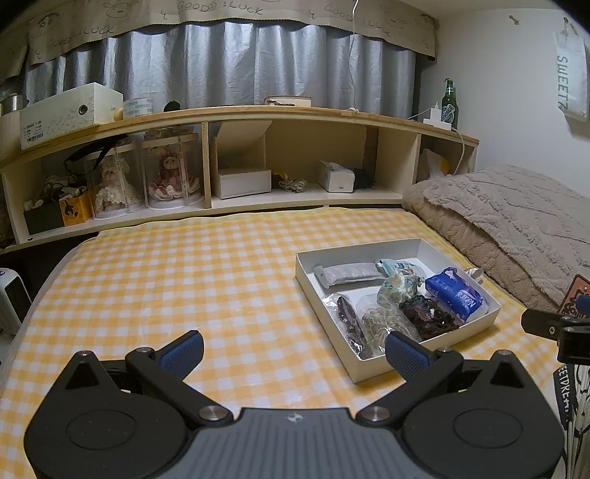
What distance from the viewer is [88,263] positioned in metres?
0.51

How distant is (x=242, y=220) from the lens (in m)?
0.72

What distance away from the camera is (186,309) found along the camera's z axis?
1.443ft

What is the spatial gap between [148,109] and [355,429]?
803 millimetres

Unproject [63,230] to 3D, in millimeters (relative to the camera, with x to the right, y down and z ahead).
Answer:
(-736, -123, 641)

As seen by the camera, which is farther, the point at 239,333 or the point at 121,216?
the point at 121,216

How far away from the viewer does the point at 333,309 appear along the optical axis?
44.4cm

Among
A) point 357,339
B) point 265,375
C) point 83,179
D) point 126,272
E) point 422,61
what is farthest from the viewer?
point 422,61

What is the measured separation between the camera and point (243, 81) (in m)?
0.84

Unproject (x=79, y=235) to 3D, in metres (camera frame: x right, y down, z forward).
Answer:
(-0.664, -0.102, 0.658)

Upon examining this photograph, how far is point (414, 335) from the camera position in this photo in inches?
14.82

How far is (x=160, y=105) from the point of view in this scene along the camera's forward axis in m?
0.80

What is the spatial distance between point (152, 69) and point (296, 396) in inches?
43.37

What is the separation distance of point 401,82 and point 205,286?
1204 mm

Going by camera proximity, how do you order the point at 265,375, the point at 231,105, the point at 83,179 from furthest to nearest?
the point at 231,105
the point at 83,179
the point at 265,375

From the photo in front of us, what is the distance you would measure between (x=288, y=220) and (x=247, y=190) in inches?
8.07

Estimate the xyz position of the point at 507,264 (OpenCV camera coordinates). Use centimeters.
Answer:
(53.4, -1.0, 53.9)

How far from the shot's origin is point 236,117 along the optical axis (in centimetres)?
63.8

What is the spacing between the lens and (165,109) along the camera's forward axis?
0.66 m

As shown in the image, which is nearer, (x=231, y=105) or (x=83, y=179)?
(x=83, y=179)

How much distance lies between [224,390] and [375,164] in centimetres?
107.4

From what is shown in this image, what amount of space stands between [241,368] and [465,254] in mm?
655
